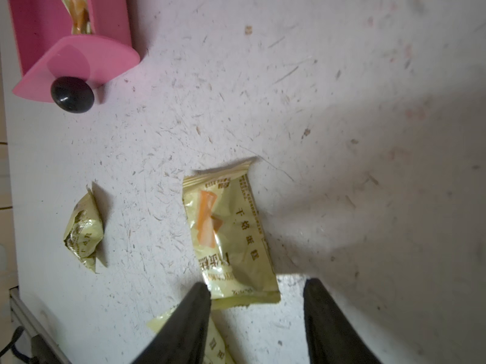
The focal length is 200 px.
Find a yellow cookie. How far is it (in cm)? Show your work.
Pixel: (227, 232)
Endpoints: (192, 244), (263, 230)
Size in the image = sqrt((263 - 192)^2 + (244 - 230)^2) = 72 px
True size: about 4.3 cm
Distance from the camera = focal length * true size / size in the image = 200 * 4.3 / 72 = 11.9 cm
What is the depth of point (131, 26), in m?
0.17
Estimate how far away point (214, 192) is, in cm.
11.3
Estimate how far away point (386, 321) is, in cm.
9.2
